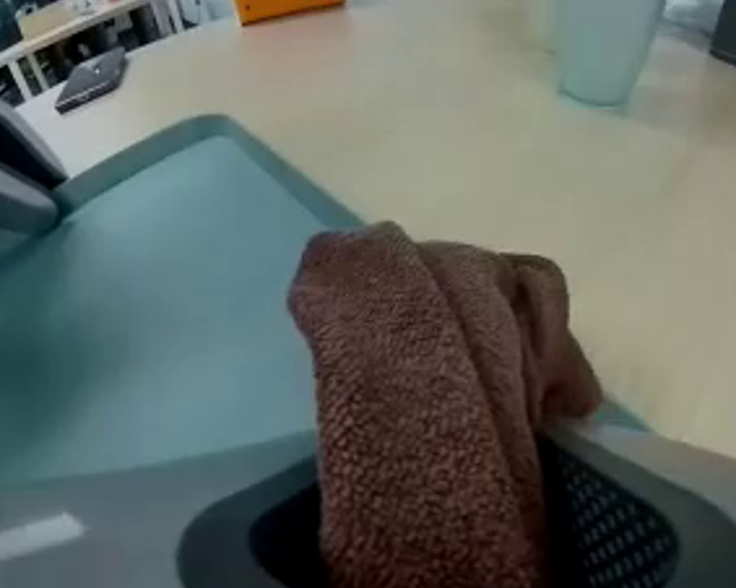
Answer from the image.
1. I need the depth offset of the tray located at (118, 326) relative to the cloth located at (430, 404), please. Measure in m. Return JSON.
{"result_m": 0.099}
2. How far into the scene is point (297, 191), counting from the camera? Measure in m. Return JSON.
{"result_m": 0.203}
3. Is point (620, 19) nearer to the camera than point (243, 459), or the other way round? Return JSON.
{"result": "point (243, 459)"}
